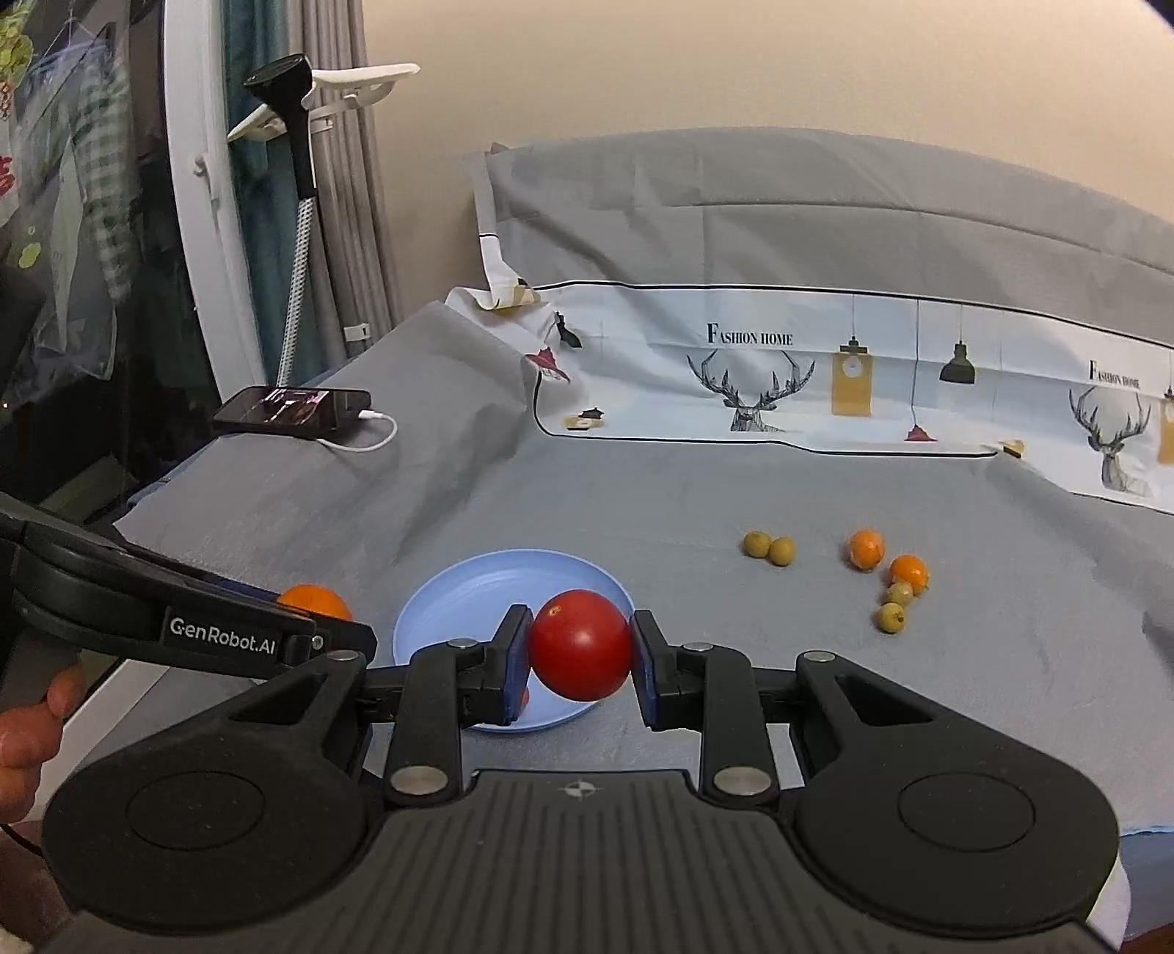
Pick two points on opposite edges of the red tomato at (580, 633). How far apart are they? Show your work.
True size ≈ 2.7 cm
Endpoints: (580, 590), (580, 700)
Apparent size = 700 − 590 = 110 px
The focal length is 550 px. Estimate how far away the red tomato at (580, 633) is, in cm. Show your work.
Distance from the camera = focal length × true size ÷ apparent size = 550 × 2.7 ÷ 110 = 13.5 cm
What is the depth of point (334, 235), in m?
0.845
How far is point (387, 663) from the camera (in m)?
0.413
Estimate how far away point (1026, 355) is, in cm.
58.3
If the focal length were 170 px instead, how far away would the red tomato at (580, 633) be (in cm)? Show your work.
Distance from the camera = focal length × true size ÷ apparent size = 170 × 2.7 ÷ 110 = 4.2 cm
